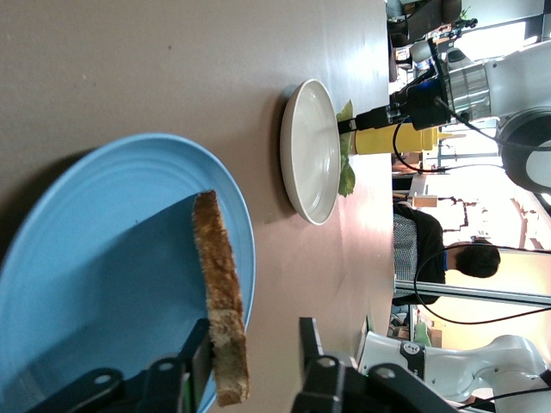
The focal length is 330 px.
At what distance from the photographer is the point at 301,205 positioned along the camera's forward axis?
1.404 ft

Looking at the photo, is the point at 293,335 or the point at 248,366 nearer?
the point at 248,366

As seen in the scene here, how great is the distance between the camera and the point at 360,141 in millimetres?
766

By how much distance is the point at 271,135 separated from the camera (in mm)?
401

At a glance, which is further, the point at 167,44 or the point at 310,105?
the point at 310,105

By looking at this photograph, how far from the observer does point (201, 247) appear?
0.170 m

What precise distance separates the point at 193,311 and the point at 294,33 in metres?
0.392

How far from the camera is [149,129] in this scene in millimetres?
231

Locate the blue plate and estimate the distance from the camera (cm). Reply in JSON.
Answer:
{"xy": [103, 258], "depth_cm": 19.4}

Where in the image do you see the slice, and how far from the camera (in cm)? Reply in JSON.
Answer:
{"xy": [219, 300], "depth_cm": 15.7}

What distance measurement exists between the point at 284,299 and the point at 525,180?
401 millimetres

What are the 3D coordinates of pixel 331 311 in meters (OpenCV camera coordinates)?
(0.100, 0.191, 0.631)

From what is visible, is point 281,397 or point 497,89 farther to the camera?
point 497,89

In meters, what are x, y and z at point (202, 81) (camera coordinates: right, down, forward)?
(-0.064, -0.110, 0.283)

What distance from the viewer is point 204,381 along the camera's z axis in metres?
0.137

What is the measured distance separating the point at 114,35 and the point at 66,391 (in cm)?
19.8

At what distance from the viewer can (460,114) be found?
0.559 meters

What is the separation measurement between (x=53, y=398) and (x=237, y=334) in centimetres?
7.3

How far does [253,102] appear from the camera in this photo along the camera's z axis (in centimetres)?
36.1
